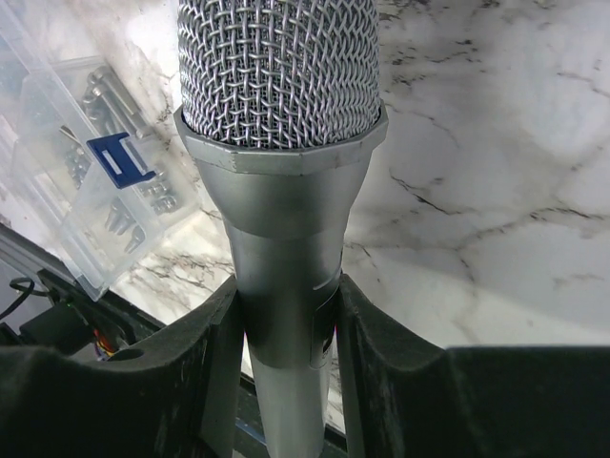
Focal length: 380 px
Along the optical axis, pixel 97,322 is offset behind pixel 168,136 by 9 in.
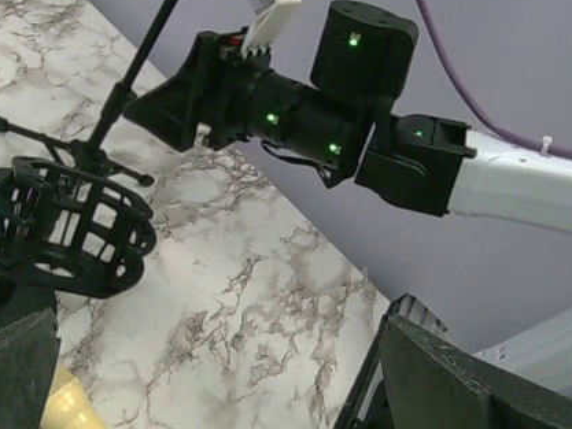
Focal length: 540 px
Along the optical axis, pixel 428,78 is offset behind pixel 391,77 by 14 in.
